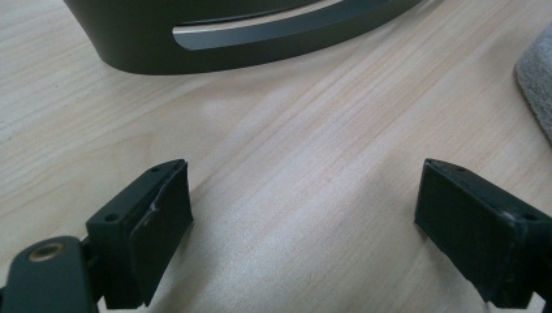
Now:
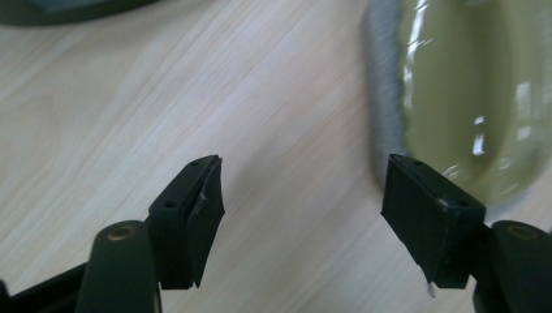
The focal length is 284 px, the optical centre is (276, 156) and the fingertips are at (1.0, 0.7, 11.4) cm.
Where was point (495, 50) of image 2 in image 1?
out of view
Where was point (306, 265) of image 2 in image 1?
out of view
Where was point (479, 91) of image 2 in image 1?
out of view
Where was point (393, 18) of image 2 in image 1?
out of view
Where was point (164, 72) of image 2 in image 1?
[288, 118]
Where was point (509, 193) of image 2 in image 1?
out of view
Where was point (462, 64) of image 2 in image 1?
out of view
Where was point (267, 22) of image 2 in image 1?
[404, 79]
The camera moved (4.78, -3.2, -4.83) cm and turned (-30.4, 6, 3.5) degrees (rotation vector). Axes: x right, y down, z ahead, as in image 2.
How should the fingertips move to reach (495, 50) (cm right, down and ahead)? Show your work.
In image 1: out of view, so can't triangulate
Estimated depth ≈ 12.2 cm
Right of the camera = (x − centre x) × depth / focal length = (495 − 276) × 12.2 / 284 = 9.4 cm
Down from the camera = (y − centre y) × depth / focal length = (50 − 156) × 12.2 / 284 = -4.6 cm
Offset = (right, down, depth) − fingertips = (9.4, -4.6, 12.2) − (1.0, 0.7, 11.4) = (8.4, -5.3, 0.8) cm
Between the fingers? no
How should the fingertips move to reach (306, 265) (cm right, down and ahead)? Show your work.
In image 1: out of view, so can't triangulate
Estimated depth ≈ 15.4 cm
Right of the camera = (x − centre x) × depth / focal length = (306 − 276) × 15.4 / 284 = 1.6 cm
Down from the camera = (y − centre y) × depth / focal length = (265 − 156) × 15.4 / 284 = 5.9 cm
Offset = (right, down, depth) − fingertips = (1.6, 5.9, 15.4) − (1.0, 0.7, 11.4) = (0.6, 5.2, 4.0) cm
Between the fingers? no
